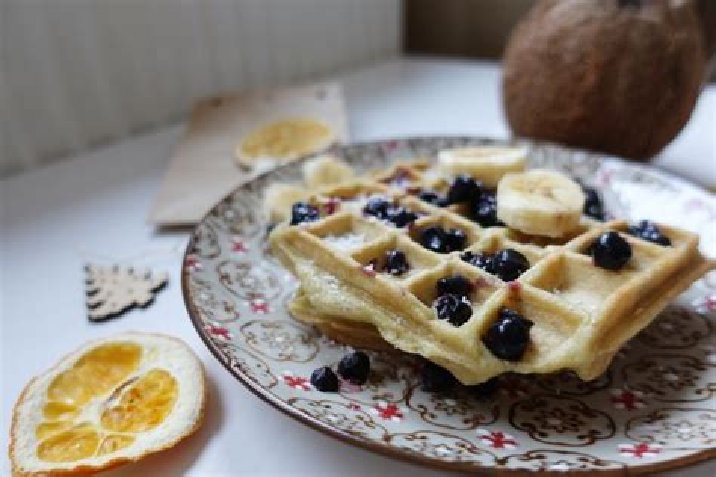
Camera-wise, the banana slice at (482, 163) or the blueberry at (508, 335), which is closer? Tell me briefly.
The blueberry is nearer the lens.
Which is nearest the camera out of the wooden tree ornament and the stack of waffle? Tell me briefly.
The stack of waffle is closer.
Looking at this photo, is the point at (375, 126) or the point at (674, 356) farther from where the picture was taken? Tell me briefly.
The more distant is the point at (375, 126).
So is the point at (692, 207) further from the camera than 200 millimetres, would you say? Answer yes or no.
yes
the camera and the point at (61, 50) less than 290 millimetres apart? Answer yes or no.
no
What is the true 3D distance from the point at (61, 50) to the stack of waffle at (533, 295)? Use mm. Tell me briefly.
About 286 millimetres, straight-line.
